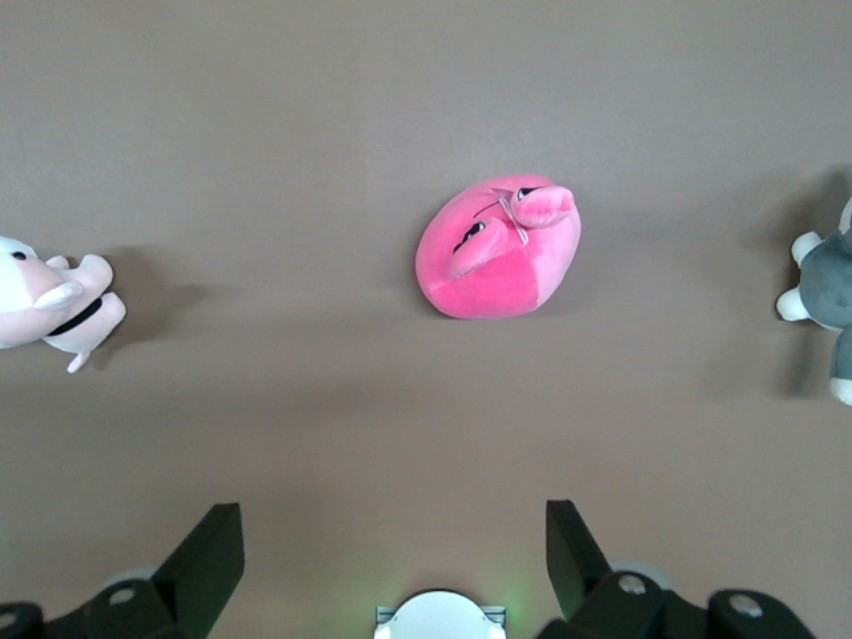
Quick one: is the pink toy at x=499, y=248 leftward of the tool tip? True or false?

false

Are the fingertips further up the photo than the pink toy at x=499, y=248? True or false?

false

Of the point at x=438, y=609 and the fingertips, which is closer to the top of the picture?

the fingertips

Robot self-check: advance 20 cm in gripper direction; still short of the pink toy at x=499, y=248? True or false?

true

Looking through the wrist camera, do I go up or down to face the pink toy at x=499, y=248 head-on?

up

